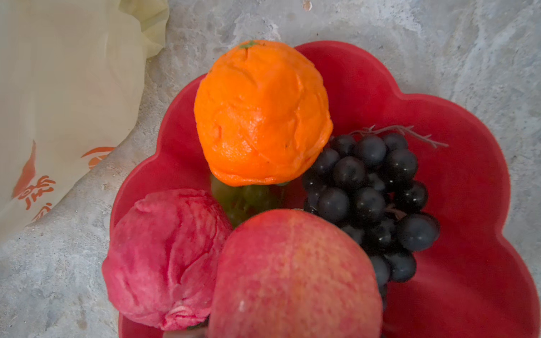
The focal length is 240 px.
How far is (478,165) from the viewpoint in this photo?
12.7 cm

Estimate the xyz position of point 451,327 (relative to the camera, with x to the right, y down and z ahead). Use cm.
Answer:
(10.8, 8.8, 13.3)

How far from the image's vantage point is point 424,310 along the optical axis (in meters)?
0.144

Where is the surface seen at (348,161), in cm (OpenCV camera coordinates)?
(4.3, -0.3, 13.1)

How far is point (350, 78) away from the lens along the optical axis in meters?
0.153

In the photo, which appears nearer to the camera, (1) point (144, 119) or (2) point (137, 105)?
(2) point (137, 105)

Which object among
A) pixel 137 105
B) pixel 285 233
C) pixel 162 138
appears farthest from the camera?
pixel 137 105

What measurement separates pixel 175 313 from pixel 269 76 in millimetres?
109

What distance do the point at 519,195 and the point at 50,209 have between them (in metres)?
0.396

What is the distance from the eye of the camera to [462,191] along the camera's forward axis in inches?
5.26

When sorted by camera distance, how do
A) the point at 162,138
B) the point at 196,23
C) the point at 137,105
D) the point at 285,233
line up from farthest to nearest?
the point at 196,23
the point at 137,105
the point at 162,138
the point at 285,233

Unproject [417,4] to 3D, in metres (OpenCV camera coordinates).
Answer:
(0.115, -0.119, 0.187)

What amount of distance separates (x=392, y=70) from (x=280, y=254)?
174 millimetres

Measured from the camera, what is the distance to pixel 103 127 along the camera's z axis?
0.655ft

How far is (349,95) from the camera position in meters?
0.159

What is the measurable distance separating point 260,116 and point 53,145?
0.553 feet

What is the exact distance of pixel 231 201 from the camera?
17.1cm

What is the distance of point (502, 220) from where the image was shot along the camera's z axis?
4.64 inches

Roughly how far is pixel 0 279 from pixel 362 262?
370 millimetres

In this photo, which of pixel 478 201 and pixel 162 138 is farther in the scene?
pixel 162 138

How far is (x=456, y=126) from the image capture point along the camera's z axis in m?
0.130

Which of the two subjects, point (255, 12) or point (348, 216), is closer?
point (348, 216)

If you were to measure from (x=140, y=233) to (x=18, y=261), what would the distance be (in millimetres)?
259
